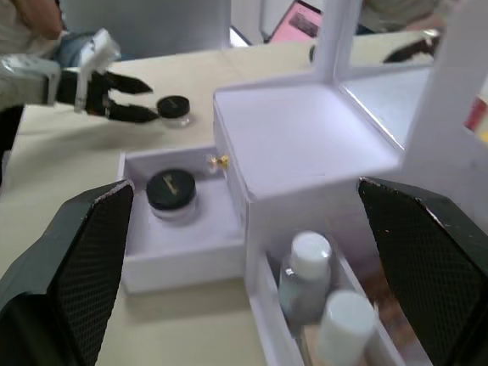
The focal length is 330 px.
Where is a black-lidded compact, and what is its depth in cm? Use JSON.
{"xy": [171, 195], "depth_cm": 34.1}
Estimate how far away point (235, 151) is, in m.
0.27
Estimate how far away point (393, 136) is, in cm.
26.9
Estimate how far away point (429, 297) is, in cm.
7.0
